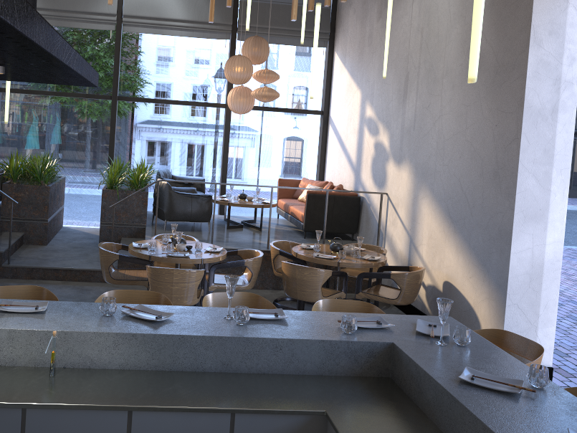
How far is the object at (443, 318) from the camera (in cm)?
323.3
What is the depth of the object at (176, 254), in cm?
668.1
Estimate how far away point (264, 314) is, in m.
3.49
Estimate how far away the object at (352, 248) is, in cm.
777.0
